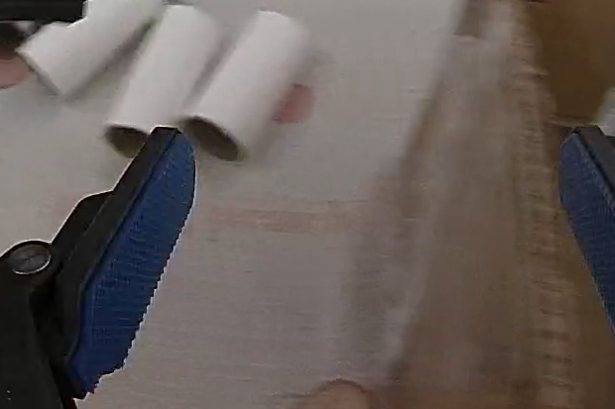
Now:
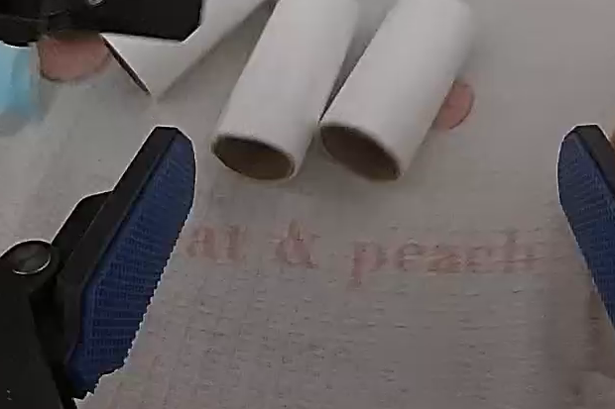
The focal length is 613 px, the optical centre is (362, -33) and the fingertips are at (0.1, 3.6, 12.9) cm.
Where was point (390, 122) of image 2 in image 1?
[237, 116]
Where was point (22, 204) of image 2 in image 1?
out of view
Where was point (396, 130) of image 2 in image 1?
[241, 122]
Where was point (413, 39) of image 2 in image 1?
[258, 51]
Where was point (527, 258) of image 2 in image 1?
[344, 222]
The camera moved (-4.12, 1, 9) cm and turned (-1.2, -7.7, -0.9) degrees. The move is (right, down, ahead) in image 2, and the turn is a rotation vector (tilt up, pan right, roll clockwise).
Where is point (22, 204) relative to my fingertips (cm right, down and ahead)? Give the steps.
In image 1: out of view, so can't triangulate
Depth by eye ≈ 23.9 cm
Right of the camera ≈ -15.9 cm
Down from the camera ≈ 11.1 cm
Offset = (right, down, depth) - fingertips = (-15.9, 11.1, 23.9) - (0.1, 3.6, 12.9) = (-16.0, 7.5, 11.0) cm
Between the fingers? no
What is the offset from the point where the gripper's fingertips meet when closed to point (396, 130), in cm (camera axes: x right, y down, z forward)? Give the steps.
In image 1: (241, 122)
Lens distortion: too large to triangulate
Depth by eye ≈ 26.0 cm
Right of the camera ≈ 1.5 cm
Down from the camera ≈ 7.1 cm
Offset = (right, down, depth) - fingertips = (1.5, 7.1, 26.0) - (0.1, 3.6, 12.9) = (1.4, 3.5, 13.1) cm
Between the fingers? no
